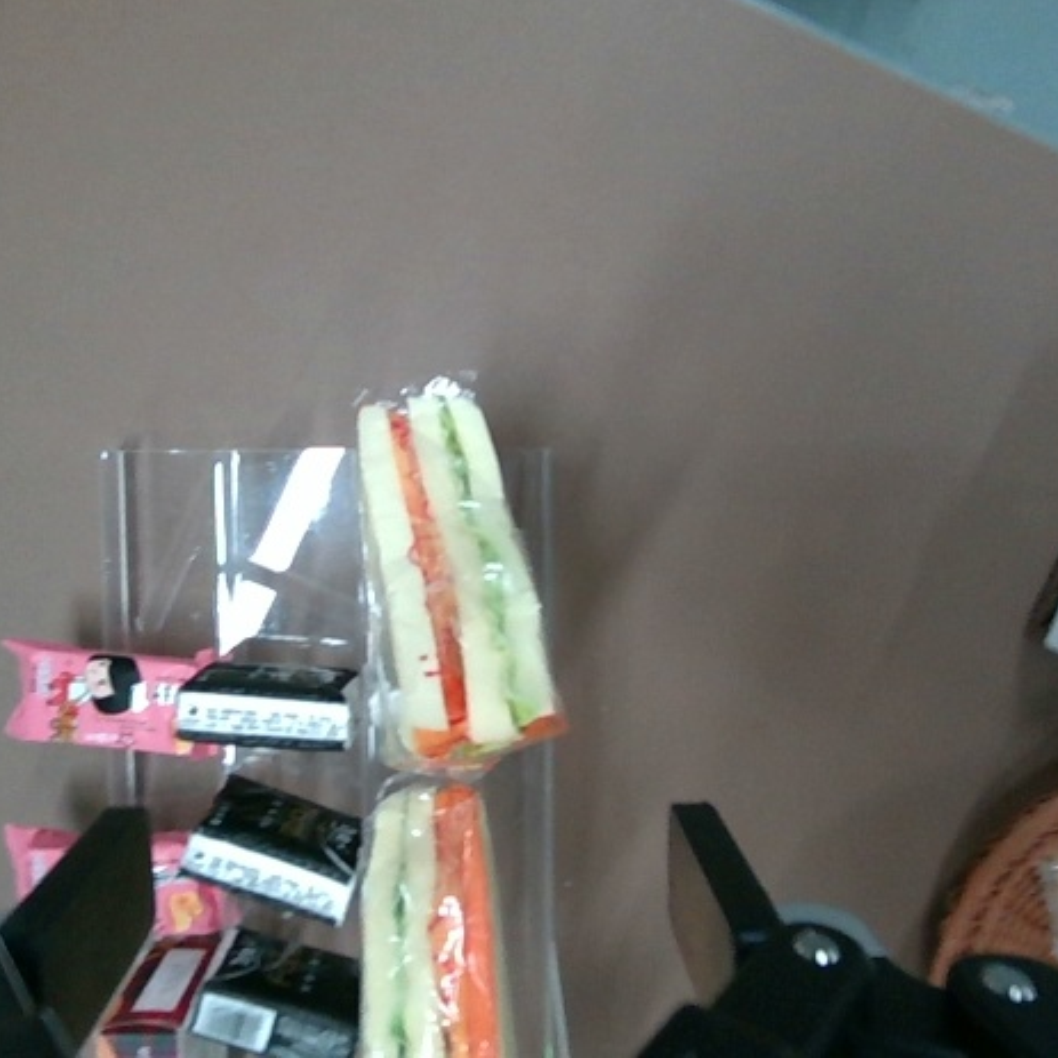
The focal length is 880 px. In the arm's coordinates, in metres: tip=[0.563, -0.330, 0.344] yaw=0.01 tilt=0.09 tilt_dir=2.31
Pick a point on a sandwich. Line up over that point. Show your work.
Sandwich: at (451, 592)
Going straight down, the gripper lands at: (466, 667)
Offset right in the picture ≈ -0.006 m
Offset up in the picture ≈ 0.019 m
Picture right, in the arm's axes = (cos(yaw), sin(yaw)) = (cos(0.01), sin(0.01)) = (1.000, 0.010)
Picture up, in the arm's axes = (-sin(yaw), cos(yaw)) = (-0.010, 1.000)
Move = offset right × picture right + offset up × picture up = -0.006 × (1.000, 0.010) + 0.019 × (-0.010, 1.000) = (-0.006, 0.019) m
Goal = tip + move = (0.563, -0.330) + (-0.006, 0.019) = (0.557, -0.311) m
Length of the move = √((-0.006)² + 0.019²) = 0.01992 m
Lined up already (within 0.02 m)? 0.01992 < 0.02, so yes
